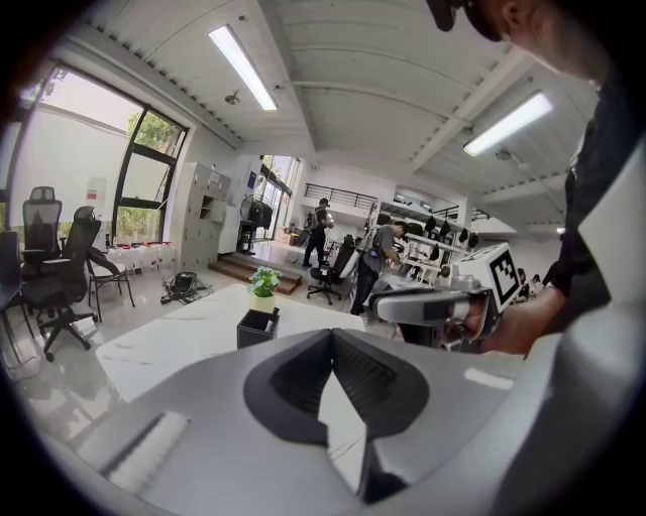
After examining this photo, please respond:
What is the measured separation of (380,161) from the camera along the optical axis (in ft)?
8.47

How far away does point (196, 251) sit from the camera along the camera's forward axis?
2.25 metres

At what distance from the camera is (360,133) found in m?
2.05

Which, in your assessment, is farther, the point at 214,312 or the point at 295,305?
the point at 295,305

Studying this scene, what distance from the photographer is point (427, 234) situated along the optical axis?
92.19 inches

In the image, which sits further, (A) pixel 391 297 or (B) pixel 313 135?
(B) pixel 313 135

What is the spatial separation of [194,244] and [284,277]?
1745mm

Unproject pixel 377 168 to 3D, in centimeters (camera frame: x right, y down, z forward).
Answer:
(101.1, -170.1, 262.3)

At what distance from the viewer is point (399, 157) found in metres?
2.42

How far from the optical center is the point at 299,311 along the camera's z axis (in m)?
0.66

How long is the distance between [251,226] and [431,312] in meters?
4.36

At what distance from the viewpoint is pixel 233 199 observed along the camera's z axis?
337.9 centimetres

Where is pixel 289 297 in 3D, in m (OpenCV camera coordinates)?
(-0.575, 0.674, 2.381)

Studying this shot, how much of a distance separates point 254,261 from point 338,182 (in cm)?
343.8

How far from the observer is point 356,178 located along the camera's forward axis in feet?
14.71

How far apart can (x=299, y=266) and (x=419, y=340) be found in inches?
136.41

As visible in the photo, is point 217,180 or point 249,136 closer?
point 217,180

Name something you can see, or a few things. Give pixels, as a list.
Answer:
- holder [257,328]
